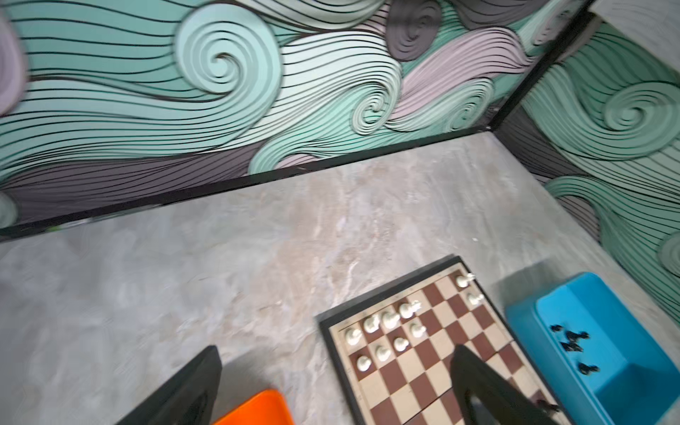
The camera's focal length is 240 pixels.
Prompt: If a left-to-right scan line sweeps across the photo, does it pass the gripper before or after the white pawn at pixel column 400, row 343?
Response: before

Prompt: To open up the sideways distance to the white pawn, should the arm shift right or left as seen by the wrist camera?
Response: left

